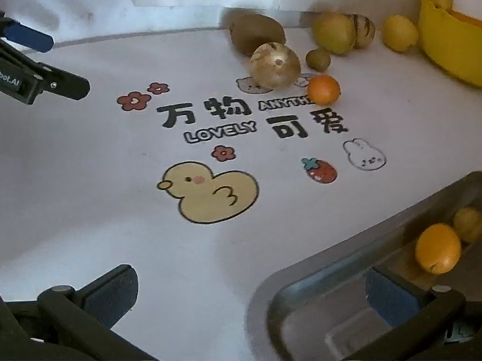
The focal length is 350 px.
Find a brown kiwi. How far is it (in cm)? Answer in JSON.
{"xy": [256, 34], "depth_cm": 36.7}
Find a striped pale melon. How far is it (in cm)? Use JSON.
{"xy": [274, 66], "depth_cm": 32.8}
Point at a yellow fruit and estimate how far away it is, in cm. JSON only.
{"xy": [468, 223], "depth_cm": 24.0}
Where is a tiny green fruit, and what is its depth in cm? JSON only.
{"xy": [318, 58], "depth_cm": 38.4}
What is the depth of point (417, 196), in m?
0.28
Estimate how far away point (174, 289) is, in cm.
19.9
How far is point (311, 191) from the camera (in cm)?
26.7
